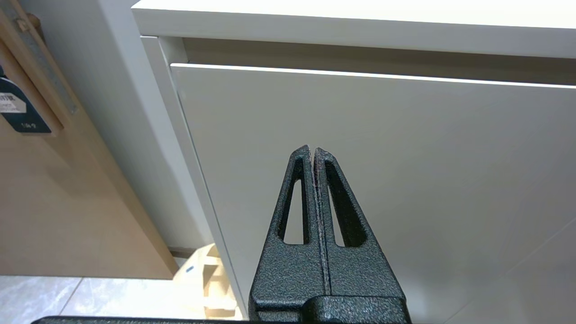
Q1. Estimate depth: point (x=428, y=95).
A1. roughly 18.4cm

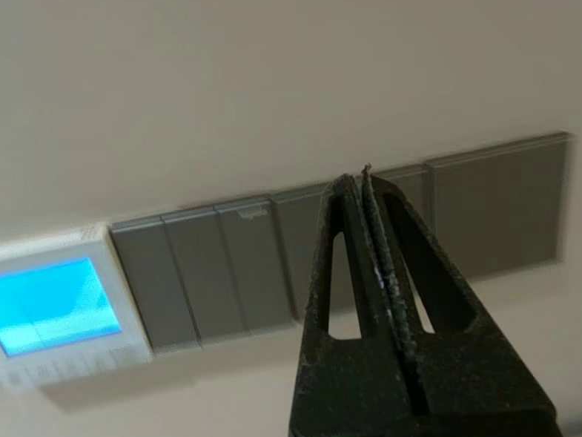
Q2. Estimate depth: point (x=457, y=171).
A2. roughly 25.8cm

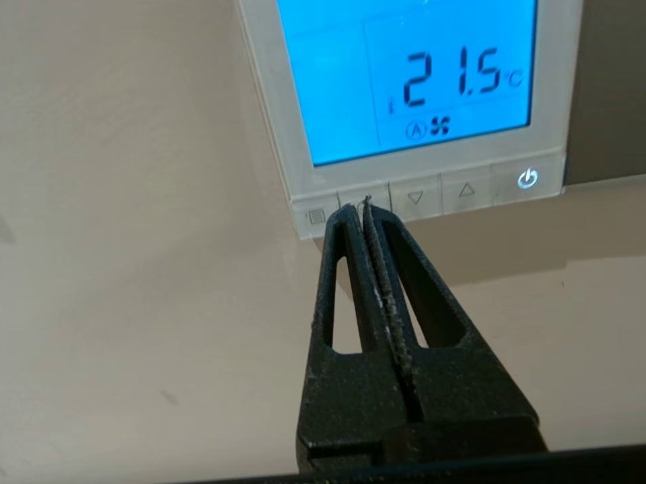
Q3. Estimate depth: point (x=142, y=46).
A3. roughly 13.0cm

